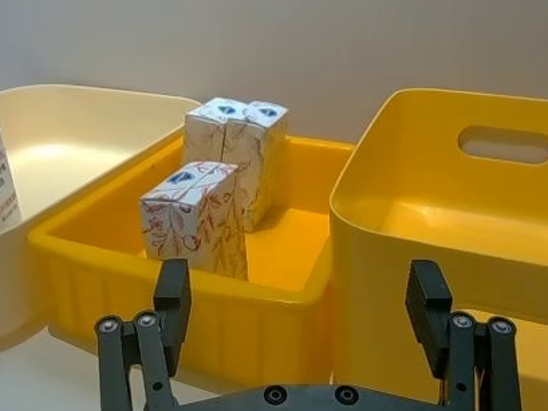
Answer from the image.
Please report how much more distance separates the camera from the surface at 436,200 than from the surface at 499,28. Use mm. by 66 mm
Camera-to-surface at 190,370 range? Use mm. 313 mm.
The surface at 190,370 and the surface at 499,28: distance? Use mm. Estimated: 363 mm.
